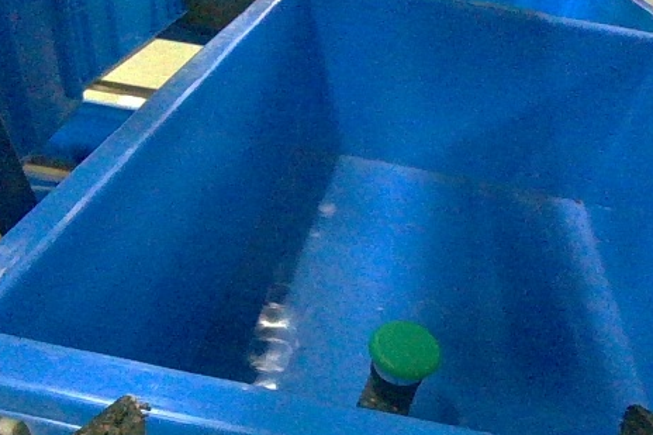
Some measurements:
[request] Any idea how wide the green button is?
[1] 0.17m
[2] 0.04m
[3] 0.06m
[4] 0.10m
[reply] [2] 0.04m
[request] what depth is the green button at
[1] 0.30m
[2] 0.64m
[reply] [1] 0.30m
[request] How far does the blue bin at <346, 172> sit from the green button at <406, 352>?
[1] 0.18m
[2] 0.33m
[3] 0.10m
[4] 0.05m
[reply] [2] 0.33m
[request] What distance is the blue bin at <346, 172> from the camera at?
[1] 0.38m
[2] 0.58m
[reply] [2] 0.58m
